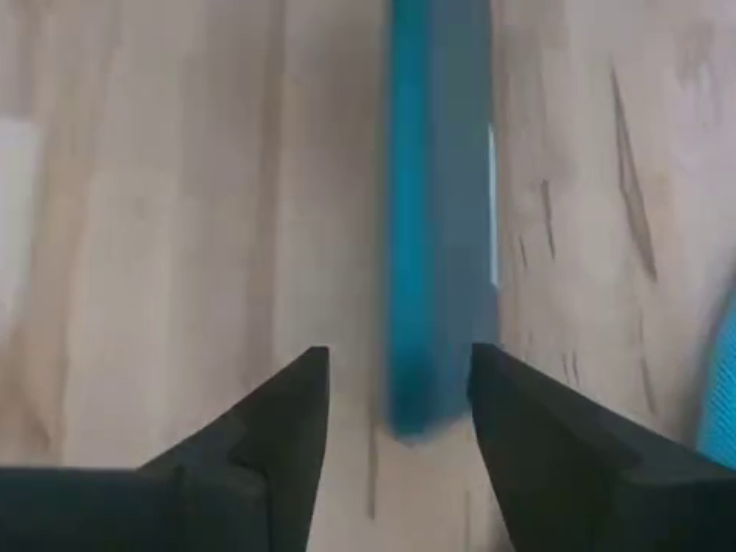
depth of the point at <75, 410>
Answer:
19.2 centimeters.
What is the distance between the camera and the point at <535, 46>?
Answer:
22.7 centimeters.
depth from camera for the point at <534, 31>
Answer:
22.8 centimeters.
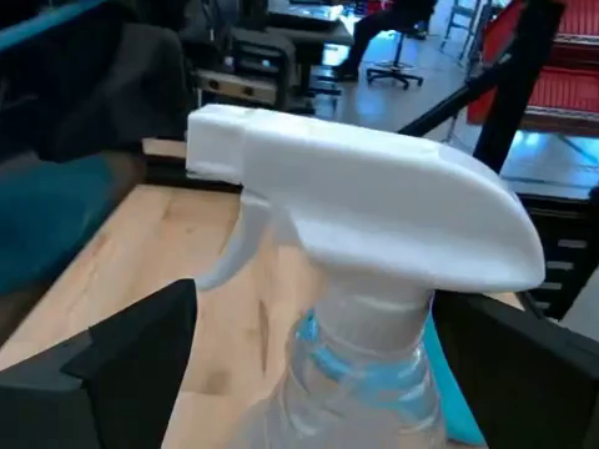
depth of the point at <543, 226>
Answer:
65.2 centimeters.
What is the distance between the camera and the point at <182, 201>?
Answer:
59.5 centimeters.
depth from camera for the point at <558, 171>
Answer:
285.6 centimeters.
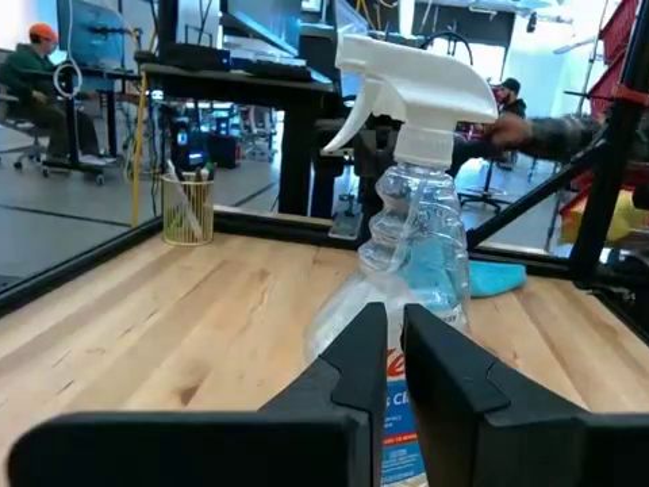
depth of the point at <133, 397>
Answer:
36.6 centimeters.
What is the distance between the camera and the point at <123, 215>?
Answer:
333.8 centimeters.
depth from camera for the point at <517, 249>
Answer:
78.4 centimeters.
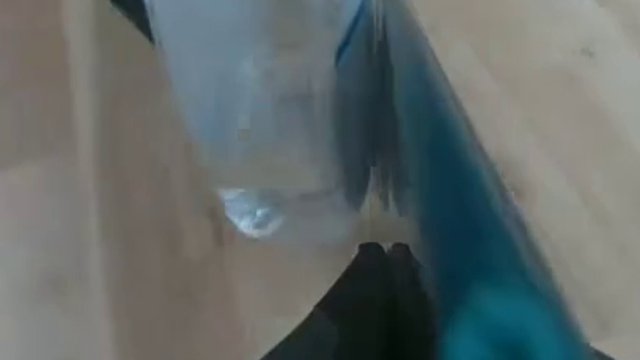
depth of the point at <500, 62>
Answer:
27.8 centimeters.
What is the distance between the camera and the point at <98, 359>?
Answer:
21.8 centimeters.
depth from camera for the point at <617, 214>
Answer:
22.6 centimeters.
